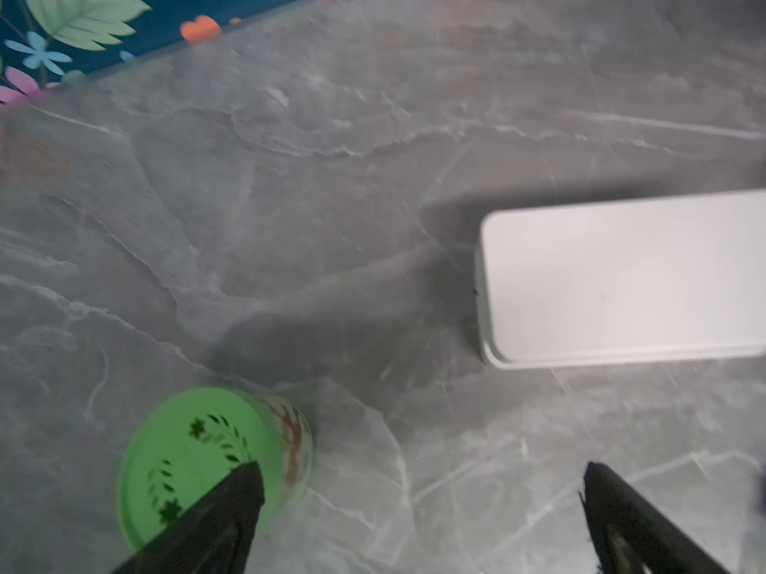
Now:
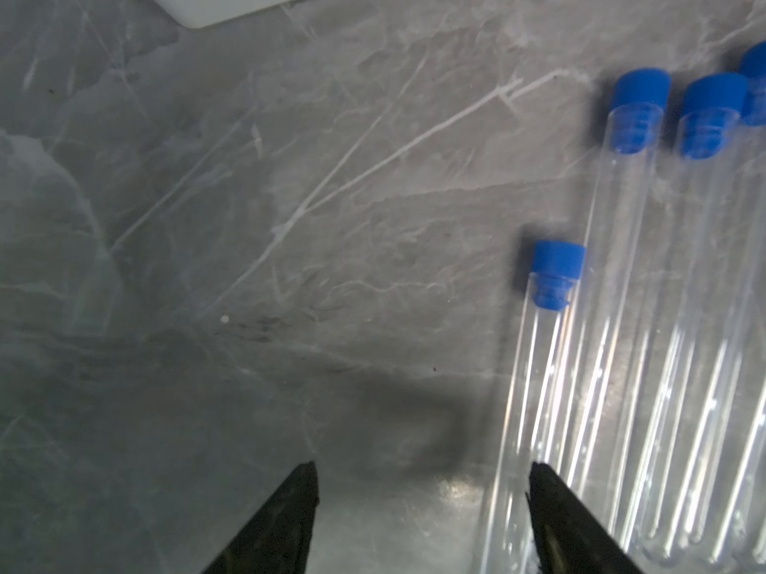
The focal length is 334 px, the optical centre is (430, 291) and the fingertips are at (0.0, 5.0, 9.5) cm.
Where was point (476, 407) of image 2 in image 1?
out of view
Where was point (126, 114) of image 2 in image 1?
[440, 411]
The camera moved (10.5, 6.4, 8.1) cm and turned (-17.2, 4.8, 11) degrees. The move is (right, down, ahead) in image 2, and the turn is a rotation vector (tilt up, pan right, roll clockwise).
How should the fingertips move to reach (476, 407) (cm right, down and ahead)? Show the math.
Same point in image 1: out of view, so can't triangulate
Depth by eye ≈ 11.9 cm
Right of the camera ≈ 1.7 cm
Down from the camera ≈ 3.9 cm
Offset = (right, down, depth) - fingertips = (1.7, 3.9, 11.9) - (0.0, 5.0, 9.5) = (1.7, -1.1, 2.4) cm
If I closed now, would that point be between the fingertips? no
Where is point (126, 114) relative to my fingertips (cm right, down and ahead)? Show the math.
Same point in image 1: (440, 411)
Lens distortion: small
With the camera's turn undone = (440, 411) rotated by (17.2, -4.8, -11) degrees = (424, 305)
Shift in x = 424 - 126 = 298 px
Pixels from centre = 424 - 430 = -6 px
Depth = (focal length * move right - pixels from centre * move ahead) / shift = (334 * 10.5 - (-6) * 8.1) / 298 = (3507 - (-48.6)) / 298 = 3555.6 / 298 = 11.9 cm
Right of the camera ≈ -10.8 cm
Down from the camera ≈ -5.9 cm
Offset = (right, down, depth) - fingertips = (-10.8, -5.9, 11.9) - (0.0, 5.0, 9.5) = (-10.8, -10.9, 2.4) cm
If I closed now, would that point be between the fingertips? no
